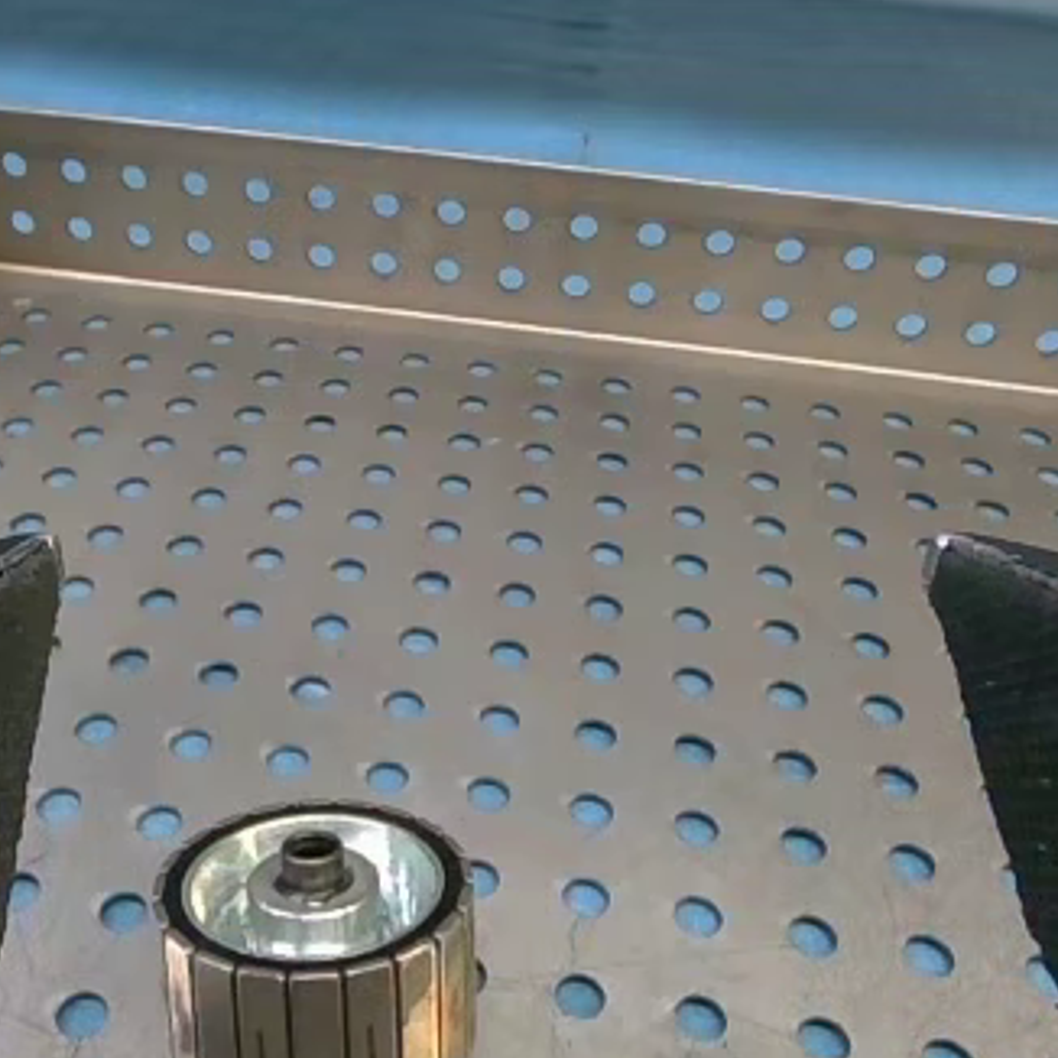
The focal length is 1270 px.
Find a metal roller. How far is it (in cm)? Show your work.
Position in the image: (316, 920)
Endpoints: (168, 983), (476, 966)
Size in pixels = sqrt((476 - 168)**2 + (983 - 966)**2) = 308 px
Actual size ~ 3.5 cm
Depth = focal length * actual size / size in pixels = 1270 * 3.5 / 308 = 14.4 cm
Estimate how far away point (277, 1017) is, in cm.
13.5
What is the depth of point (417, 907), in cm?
14.4
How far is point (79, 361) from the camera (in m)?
0.289
